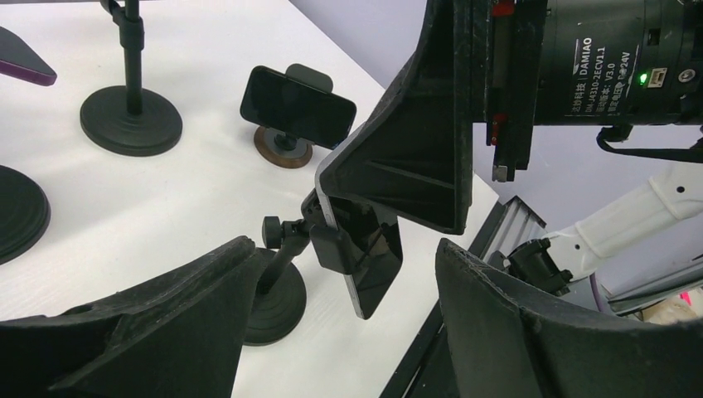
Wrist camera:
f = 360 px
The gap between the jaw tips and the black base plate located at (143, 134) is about 0.404 metres.
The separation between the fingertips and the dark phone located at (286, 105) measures 0.378 metres.
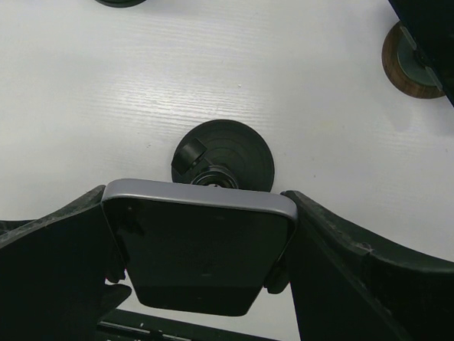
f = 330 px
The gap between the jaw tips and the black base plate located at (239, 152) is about 0.212 metres.
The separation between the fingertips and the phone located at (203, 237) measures 0.030 metres.
